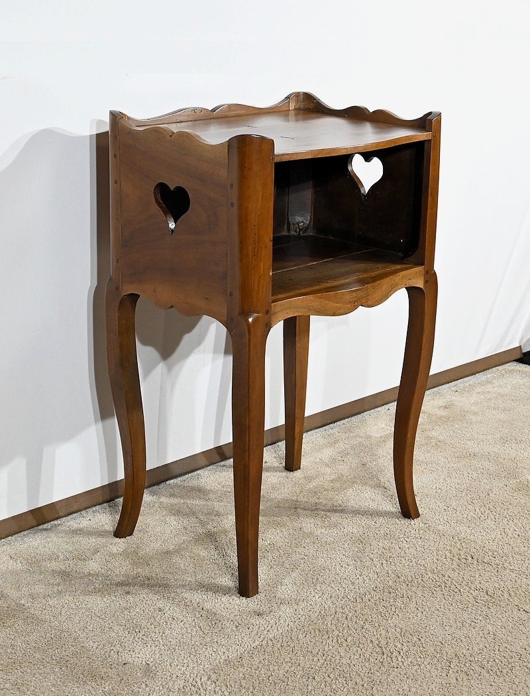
Query: distance from camera to the cabriole leg at <126, 402>?
Result: About 2.00 m.
Query: How wide does the cabriole leg at <126, 402> measure?
Result: About 0.04 m.
Query: Along its longest axis, how long is the wooden side table at <269, 260>?
Result: About 0.77 m.
Query: What's the span of the wooden side panel at <151, 231> along its longest direction?
Result: About 0.27 m.
Query: camera to the wooden side table at <269, 260> distance pls
Result: About 1.76 m.
